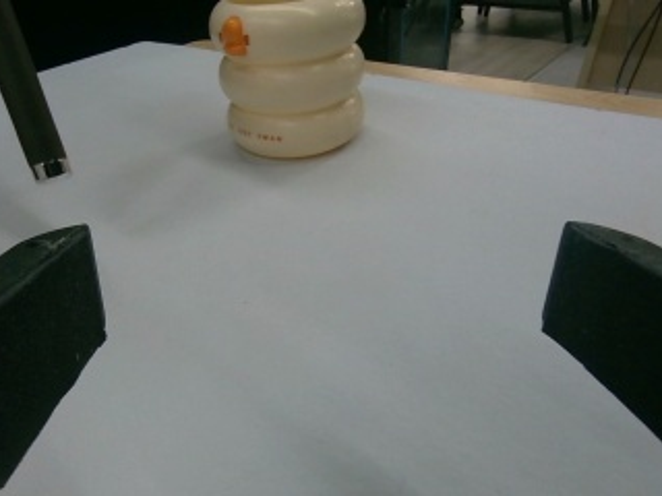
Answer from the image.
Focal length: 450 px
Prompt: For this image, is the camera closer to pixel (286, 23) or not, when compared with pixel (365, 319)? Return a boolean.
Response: False

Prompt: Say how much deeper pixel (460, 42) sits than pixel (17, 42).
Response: 114.0 inches

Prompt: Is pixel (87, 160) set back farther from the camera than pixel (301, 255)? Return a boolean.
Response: True

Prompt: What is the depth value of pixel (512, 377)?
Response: 6.7 inches

